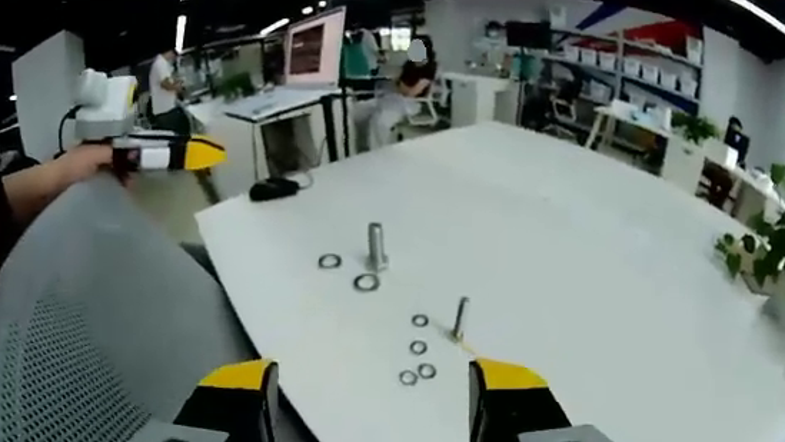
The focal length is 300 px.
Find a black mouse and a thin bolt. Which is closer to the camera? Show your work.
Black mouse: pixel (273, 188), depth ≈ 62.4 cm
Thin bolt: pixel (378, 258), depth ≈ 40.5 cm
Comparison: 40.5 < 62.4
Answer: thin bolt
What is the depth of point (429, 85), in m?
2.326
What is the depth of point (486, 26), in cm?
449.0
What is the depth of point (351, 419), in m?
0.236
